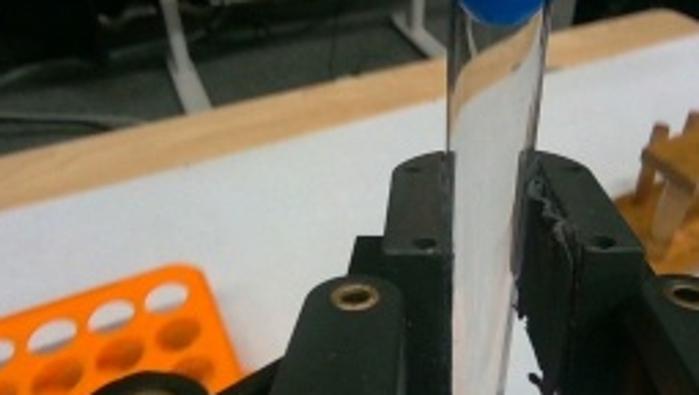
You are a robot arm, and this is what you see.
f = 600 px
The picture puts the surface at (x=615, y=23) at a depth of 649 mm.
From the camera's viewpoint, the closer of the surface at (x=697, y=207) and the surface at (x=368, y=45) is the surface at (x=697, y=207).
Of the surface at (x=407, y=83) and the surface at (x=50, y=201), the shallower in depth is the surface at (x=50, y=201).
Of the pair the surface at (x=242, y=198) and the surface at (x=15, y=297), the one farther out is the surface at (x=242, y=198).
